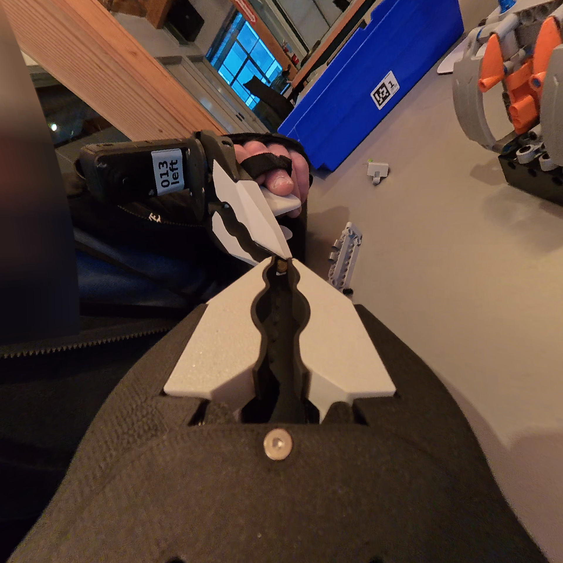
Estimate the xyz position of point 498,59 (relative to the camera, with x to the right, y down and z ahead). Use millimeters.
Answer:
(107, -110, 117)

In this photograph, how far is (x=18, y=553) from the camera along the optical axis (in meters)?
0.04

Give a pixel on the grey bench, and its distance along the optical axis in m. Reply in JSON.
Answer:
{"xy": [426, 243], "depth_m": 0.193}

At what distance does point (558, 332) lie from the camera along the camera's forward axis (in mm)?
111

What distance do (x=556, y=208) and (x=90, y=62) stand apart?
0.95m

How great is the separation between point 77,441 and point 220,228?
213 mm

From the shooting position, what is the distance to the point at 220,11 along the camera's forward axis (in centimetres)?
448.5

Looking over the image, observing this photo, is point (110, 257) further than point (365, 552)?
Yes

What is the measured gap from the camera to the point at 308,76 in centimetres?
162.6

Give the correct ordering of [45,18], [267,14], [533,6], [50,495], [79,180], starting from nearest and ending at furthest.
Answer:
[533,6]
[50,495]
[79,180]
[45,18]
[267,14]

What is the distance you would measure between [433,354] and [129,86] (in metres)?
0.90

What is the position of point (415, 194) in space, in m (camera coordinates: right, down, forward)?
(0.134, -0.087, 0.237)

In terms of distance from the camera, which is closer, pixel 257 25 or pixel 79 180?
pixel 79 180

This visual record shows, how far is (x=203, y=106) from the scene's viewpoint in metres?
4.22

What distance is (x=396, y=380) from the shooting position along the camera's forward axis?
0.219 feet

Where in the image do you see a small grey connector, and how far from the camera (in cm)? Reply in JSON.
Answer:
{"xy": [377, 170], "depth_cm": 28.9}

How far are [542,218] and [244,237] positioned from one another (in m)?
0.19

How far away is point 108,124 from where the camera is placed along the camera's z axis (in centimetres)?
315.5

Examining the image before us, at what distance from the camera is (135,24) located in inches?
141.44

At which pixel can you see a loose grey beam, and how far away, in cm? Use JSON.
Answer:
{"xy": [345, 252], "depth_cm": 24.4}
